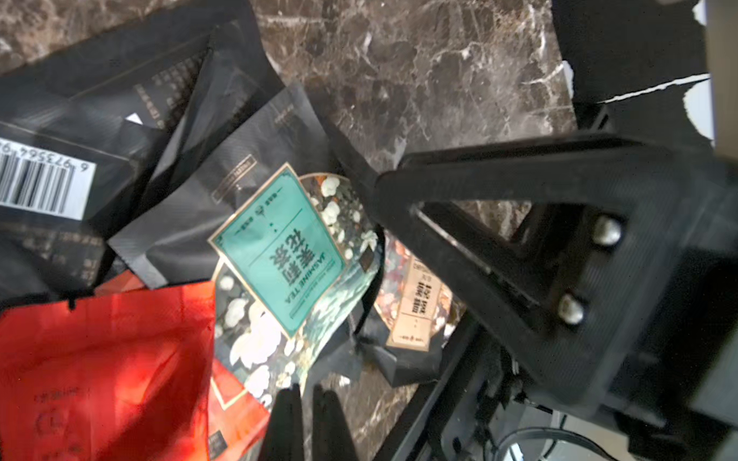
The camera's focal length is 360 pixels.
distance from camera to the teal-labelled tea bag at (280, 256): 13.1 centimeters
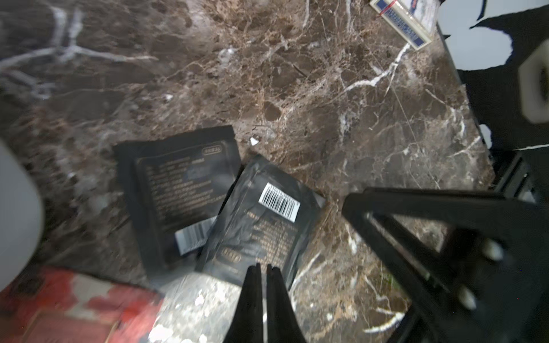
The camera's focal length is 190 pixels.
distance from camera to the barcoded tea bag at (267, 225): 15.5 centimeters
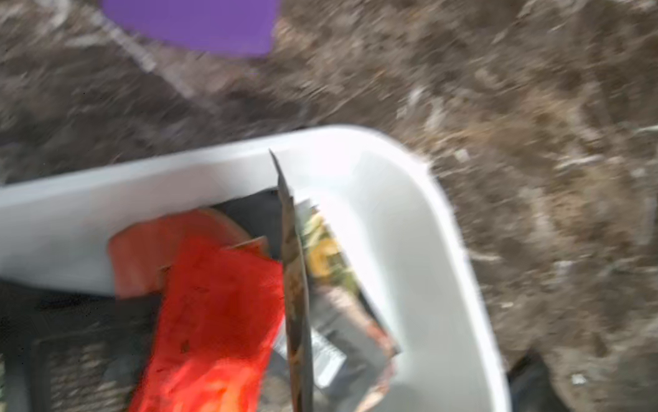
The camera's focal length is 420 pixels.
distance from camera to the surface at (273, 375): 19.2 centimeters
